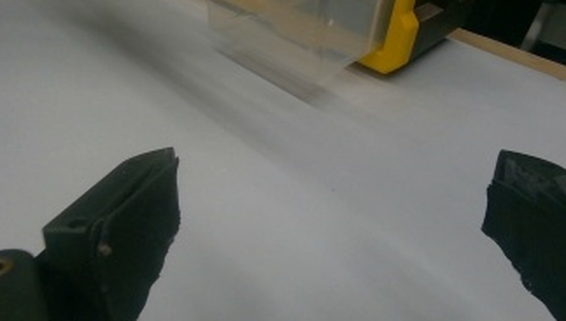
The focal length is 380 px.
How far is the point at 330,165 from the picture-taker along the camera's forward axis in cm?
22.9

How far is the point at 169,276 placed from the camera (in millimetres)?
168

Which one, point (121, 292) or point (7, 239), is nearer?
point (121, 292)

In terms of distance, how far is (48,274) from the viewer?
2.59 inches

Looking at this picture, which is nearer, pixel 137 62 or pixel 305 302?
pixel 305 302

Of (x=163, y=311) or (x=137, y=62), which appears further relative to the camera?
(x=137, y=62)

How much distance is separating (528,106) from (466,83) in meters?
0.051

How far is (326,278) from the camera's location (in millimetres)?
173

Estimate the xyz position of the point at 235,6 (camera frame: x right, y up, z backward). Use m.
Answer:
(-0.034, 0.111, -0.271)

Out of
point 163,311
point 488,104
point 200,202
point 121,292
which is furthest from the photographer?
point 488,104

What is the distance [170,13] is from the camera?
383 mm

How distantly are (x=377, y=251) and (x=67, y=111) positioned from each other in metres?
0.211

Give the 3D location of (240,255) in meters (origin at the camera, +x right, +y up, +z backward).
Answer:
(-0.019, -0.044, -0.178)

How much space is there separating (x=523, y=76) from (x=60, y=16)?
1.426ft

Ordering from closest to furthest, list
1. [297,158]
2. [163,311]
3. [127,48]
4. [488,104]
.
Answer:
1. [163,311]
2. [297,158]
3. [488,104]
4. [127,48]

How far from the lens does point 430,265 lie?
7.14 inches

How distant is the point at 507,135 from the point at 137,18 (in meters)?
0.340

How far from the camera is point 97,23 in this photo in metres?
0.350

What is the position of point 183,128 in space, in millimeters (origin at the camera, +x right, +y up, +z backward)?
(-64, 20, -245)

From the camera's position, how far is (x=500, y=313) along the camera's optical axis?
6.52 inches

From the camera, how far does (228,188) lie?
209 millimetres

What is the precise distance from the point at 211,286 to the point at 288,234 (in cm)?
4.5

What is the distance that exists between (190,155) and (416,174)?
5.37 inches
